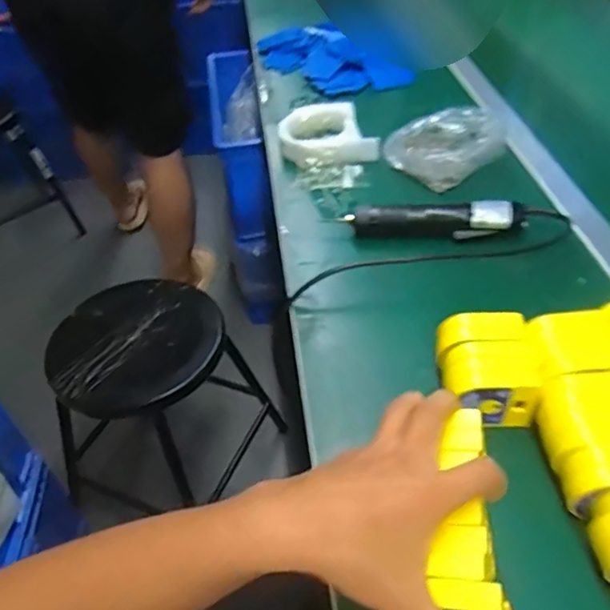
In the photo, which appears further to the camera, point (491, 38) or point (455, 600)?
point (491, 38)

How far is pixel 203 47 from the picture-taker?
1.740 meters

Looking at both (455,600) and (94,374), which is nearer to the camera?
(455,600)

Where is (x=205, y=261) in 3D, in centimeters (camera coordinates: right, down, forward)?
(-30.3, -13.3, 171.0)

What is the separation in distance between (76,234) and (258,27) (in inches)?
35.84

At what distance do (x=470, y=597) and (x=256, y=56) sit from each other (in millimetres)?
1039

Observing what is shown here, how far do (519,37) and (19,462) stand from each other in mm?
1545

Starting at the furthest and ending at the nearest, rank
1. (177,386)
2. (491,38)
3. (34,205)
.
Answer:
(34,205) → (491,38) → (177,386)

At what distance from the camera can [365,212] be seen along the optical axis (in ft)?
2.146

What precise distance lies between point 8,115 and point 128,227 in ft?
1.461

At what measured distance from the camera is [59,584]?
0.324m

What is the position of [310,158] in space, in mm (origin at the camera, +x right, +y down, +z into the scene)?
(7, -206, 794)

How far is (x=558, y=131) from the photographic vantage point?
63.86 inches

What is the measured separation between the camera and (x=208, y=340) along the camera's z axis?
3.117ft

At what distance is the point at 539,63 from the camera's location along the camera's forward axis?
60.57 inches

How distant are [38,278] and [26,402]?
555 millimetres

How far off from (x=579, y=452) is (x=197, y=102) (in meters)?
1.782

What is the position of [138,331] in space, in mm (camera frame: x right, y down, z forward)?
(-294, 48, 997)

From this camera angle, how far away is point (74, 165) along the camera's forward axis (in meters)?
1.889

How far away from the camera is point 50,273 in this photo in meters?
1.813

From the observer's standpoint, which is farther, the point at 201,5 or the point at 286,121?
the point at 201,5

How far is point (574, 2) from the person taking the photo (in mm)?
1425

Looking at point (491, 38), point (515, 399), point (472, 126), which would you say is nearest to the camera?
point (515, 399)
